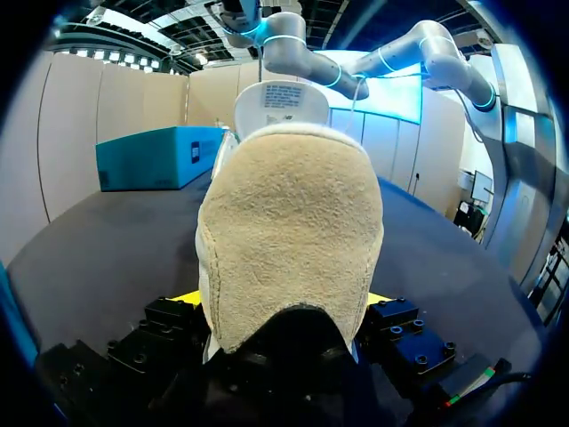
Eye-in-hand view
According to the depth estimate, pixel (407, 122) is 1.2 metres from the camera.
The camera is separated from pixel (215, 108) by 2.1 metres.
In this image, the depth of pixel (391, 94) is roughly 1.2 metres.
